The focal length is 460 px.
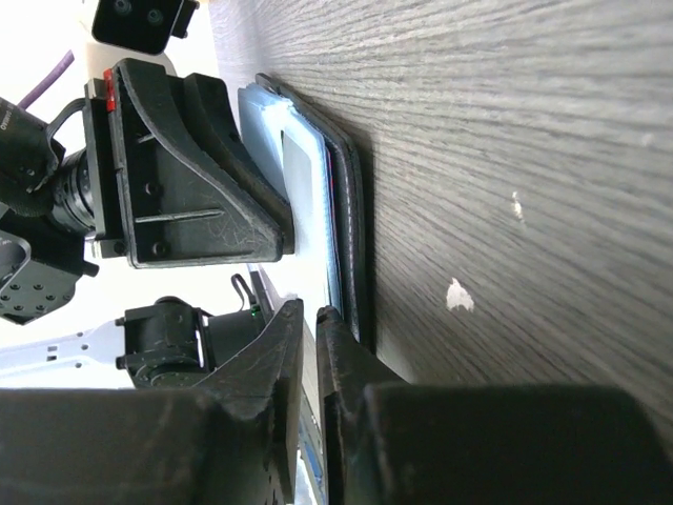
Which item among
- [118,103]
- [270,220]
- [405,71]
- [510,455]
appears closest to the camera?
[510,455]

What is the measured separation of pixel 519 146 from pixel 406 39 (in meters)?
0.04

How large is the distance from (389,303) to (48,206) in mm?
244

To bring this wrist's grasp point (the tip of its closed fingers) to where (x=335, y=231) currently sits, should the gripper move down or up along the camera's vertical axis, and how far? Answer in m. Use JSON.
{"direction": "up", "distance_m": 0.026}

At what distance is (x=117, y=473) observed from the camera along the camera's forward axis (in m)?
0.03

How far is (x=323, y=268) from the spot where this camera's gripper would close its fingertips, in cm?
1.5

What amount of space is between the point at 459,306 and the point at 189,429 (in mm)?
67

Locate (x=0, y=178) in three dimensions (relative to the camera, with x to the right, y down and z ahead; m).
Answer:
(-0.192, -0.042, 0.249)

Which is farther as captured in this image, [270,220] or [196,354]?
[196,354]

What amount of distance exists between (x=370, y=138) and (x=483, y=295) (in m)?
0.06

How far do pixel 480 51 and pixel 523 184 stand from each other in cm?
2.1

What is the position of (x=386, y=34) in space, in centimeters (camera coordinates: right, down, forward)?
(1.1, -4.7, 9.8)

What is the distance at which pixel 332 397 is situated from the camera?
0.242ft

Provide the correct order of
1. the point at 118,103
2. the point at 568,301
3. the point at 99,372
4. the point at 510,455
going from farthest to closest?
the point at 99,372, the point at 118,103, the point at 568,301, the point at 510,455

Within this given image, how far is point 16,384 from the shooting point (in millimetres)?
403

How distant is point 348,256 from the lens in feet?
0.45

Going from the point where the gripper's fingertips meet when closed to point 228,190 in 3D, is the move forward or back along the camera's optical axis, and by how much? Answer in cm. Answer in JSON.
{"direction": "forward", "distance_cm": 4.7}

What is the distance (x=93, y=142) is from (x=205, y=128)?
0.05 metres

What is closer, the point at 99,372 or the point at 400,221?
the point at 400,221

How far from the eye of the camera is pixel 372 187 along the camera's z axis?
0.12 meters

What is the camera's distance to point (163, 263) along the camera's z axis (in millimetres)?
212

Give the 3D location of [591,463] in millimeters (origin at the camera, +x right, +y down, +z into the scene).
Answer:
(17, 14, 31)

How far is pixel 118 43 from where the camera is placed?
0.764 ft

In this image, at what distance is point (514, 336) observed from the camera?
74mm

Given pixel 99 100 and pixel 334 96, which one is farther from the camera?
pixel 99 100

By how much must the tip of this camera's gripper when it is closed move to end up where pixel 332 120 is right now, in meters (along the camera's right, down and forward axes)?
(0.008, -0.063, 0.000)

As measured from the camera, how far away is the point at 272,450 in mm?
58
